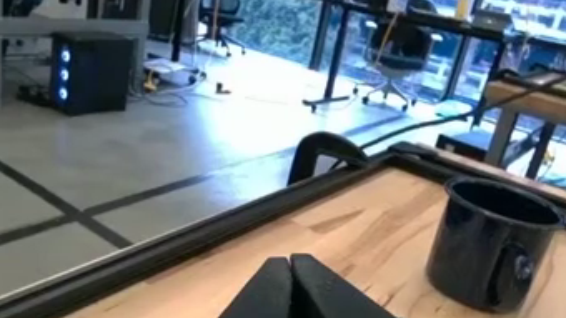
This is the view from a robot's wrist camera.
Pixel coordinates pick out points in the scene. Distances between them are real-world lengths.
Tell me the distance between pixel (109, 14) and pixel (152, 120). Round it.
0.9 meters.

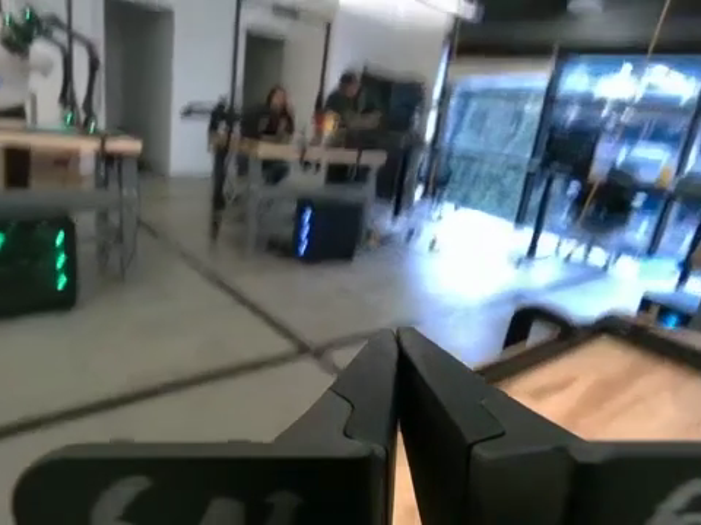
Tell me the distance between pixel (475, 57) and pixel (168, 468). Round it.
6.0 meters.

